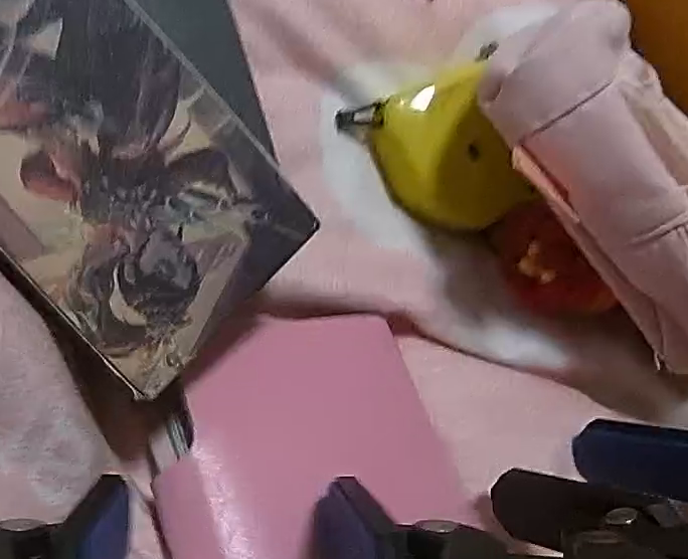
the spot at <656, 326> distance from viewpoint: 0.213 m
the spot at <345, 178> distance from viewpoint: 0.228 m
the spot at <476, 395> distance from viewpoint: 0.219 m
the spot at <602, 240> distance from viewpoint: 0.199 m
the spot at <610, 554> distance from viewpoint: 0.092 m
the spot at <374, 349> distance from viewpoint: 0.207 m
